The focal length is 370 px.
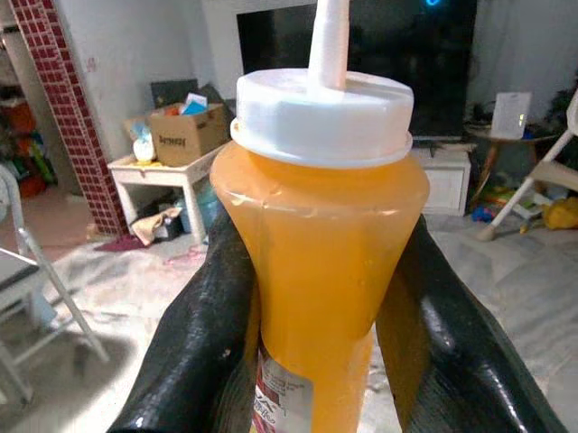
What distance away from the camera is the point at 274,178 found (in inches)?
2.39

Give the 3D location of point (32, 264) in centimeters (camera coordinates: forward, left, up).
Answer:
(104.5, 73.3, -15.0)

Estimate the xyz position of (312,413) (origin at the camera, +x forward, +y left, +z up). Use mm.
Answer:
(89, -6, -49)

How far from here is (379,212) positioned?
5.8 cm

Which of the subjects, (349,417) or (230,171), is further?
(349,417)

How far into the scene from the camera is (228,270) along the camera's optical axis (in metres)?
0.063

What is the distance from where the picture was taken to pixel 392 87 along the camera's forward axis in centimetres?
6.6

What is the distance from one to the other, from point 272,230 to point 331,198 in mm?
11

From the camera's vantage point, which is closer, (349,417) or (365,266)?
(365,266)

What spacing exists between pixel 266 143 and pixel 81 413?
1282 millimetres

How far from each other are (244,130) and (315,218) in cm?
2.0

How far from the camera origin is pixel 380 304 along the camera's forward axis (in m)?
0.077

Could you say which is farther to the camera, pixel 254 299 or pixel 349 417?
pixel 349 417

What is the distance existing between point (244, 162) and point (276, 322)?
0.032 m

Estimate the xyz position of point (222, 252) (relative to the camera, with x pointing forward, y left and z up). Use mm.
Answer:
(66, 12, -7)

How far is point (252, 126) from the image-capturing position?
61mm

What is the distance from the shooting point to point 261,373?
85 millimetres

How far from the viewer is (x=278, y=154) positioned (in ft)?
0.192

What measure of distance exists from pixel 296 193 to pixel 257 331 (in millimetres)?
28

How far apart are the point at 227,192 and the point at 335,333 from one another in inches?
1.38

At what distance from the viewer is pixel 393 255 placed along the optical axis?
66mm
